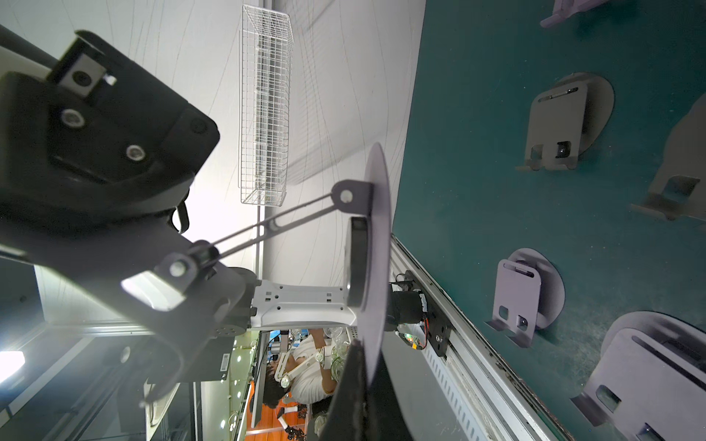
Distance to the point at x=246, y=264 exceeds distance to the point at x=410, y=331 by how much? Round it.
The difference in camera distance, the point at x=246, y=264 minus the point at x=410, y=331, is 17 centimeters.
Pick the farther one: the point at x=513, y=361 or the point at x=424, y=313.
Given the point at x=513, y=361 and the point at x=424, y=313, the farther one from the lens is the point at x=424, y=313.
Please report the distance between the lens and the point at x=413, y=389. Round it.
The camera sees the point at x=413, y=389 at a depth of 55 centimeters.
The point at x=292, y=124 further away than the point at x=451, y=142? Write 1 for yes and 0 for no.
1
Between the point at x=513, y=361 and the point at x=246, y=264, what's the distance? Round it.
Measured in 3D, the distance from the point at x=513, y=361 to the point at x=246, y=264 is 66 centimeters.
